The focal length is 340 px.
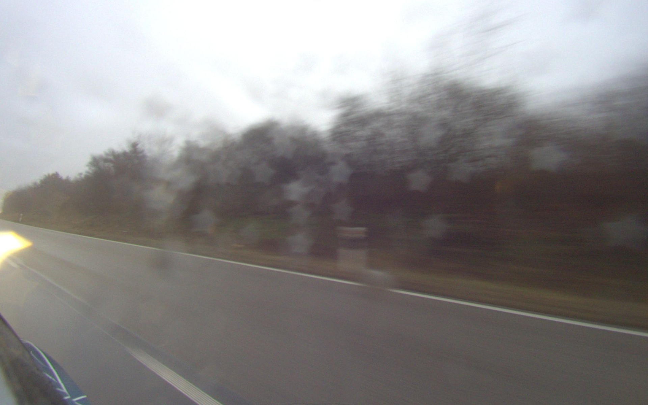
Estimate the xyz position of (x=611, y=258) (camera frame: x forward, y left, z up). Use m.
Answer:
(6.72, -5.83, -1.11)

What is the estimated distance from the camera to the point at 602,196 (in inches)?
305

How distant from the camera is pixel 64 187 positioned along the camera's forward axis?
4857 centimetres

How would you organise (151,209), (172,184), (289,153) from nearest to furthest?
(289,153), (172,184), (151,209)

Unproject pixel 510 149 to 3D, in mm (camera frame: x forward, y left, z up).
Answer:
(9126, -5194, 1382)

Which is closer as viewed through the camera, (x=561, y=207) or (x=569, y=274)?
(x=569, y=274)

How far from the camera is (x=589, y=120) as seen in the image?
830 cm

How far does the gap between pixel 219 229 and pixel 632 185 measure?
15.0 metres

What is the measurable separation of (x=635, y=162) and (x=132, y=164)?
1266 inches

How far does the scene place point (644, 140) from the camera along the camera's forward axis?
741cm

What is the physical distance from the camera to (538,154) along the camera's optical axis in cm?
887

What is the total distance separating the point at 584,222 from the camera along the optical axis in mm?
7667

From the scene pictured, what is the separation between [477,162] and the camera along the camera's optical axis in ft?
34.0

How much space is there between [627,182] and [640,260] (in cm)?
202

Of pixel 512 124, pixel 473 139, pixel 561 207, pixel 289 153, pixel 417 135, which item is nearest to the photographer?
pixel 561 207

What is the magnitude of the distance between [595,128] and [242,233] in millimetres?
12645

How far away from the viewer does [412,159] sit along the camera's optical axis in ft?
37.3

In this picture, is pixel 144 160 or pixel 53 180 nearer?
pixel 144 160

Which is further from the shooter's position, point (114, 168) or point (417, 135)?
point (114, 168)

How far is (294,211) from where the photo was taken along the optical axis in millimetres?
14494

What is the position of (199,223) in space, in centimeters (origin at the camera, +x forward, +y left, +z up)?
(1822, 643, -119)

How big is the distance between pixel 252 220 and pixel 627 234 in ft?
42.0

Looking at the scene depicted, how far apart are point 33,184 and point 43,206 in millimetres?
8800
